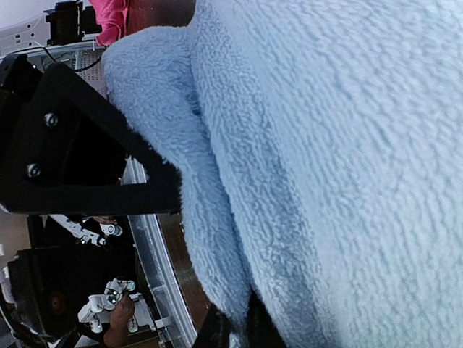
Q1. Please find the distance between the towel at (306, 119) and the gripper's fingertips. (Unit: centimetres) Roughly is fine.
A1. 8

